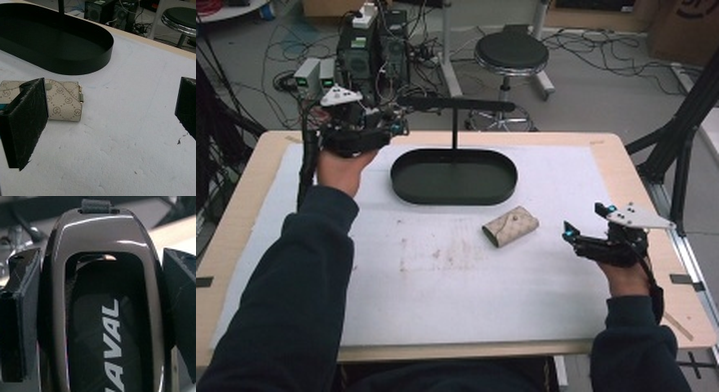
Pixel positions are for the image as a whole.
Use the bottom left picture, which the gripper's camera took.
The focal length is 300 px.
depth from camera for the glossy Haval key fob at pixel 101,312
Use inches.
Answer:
The camera is 3.8 in from the glossy Haval key fob at pixel 101,312.
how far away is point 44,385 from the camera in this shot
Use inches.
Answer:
The depth is 3.7 in.
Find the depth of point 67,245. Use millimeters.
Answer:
The depth is 99 mm.
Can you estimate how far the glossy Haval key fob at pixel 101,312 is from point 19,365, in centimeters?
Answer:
About 3.1 cm, straight-line.
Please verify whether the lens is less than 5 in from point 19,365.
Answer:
yes
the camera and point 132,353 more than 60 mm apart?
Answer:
yes
